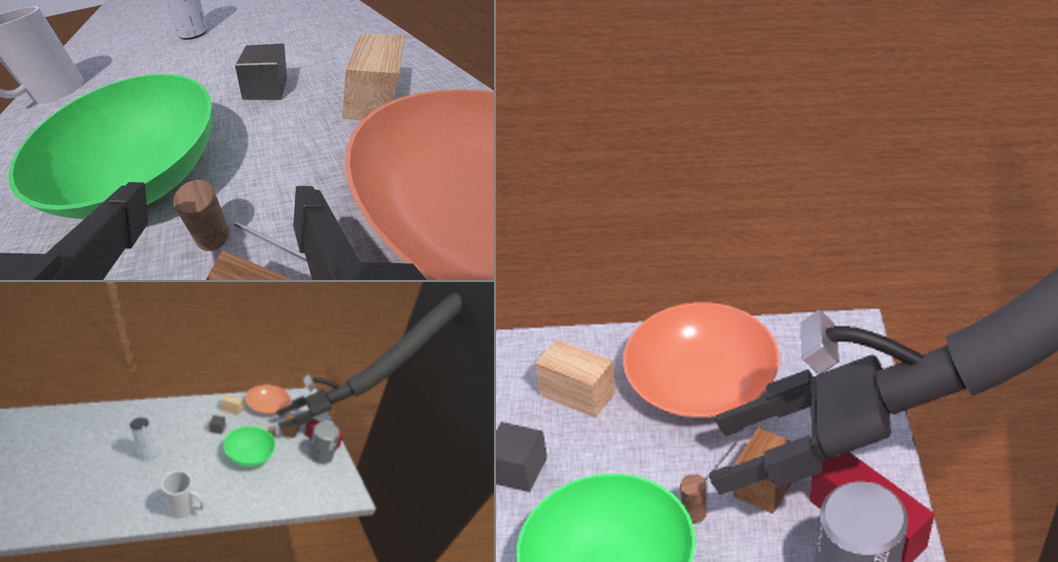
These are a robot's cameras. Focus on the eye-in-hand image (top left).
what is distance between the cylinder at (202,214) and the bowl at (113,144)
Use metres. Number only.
0.162
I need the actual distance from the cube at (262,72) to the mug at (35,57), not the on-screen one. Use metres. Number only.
0.289
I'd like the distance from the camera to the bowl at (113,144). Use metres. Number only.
0.275
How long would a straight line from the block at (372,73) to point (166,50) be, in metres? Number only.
0.334
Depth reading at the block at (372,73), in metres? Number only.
0.219
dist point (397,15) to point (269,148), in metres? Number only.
2.413
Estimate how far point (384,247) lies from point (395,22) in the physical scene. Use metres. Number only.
2.331
